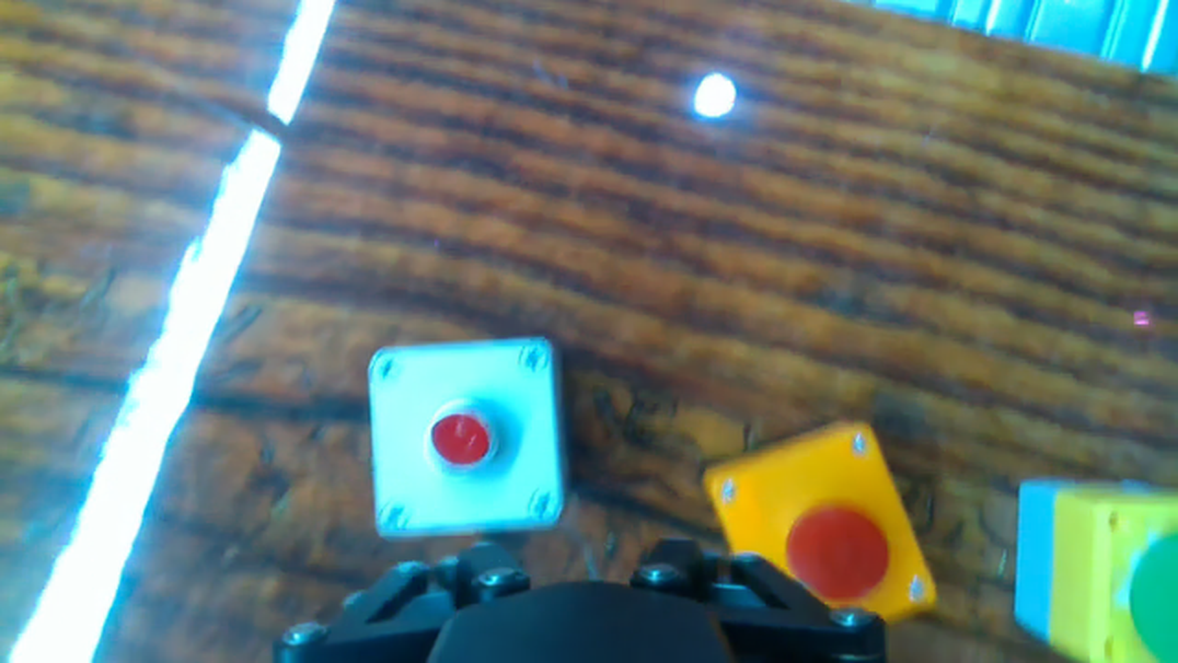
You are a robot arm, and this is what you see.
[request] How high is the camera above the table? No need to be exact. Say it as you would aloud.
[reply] Forty-two centimetres.
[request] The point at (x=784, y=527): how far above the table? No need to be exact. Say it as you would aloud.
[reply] Six centimetres.
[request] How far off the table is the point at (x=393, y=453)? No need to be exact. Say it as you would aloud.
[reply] Eight centimetres.
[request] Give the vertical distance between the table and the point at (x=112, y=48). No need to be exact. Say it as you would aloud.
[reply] Zero centimetres.
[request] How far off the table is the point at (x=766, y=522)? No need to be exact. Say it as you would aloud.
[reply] Six centimetres.
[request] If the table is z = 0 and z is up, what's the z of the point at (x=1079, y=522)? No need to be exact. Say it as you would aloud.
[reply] Five centimetres.
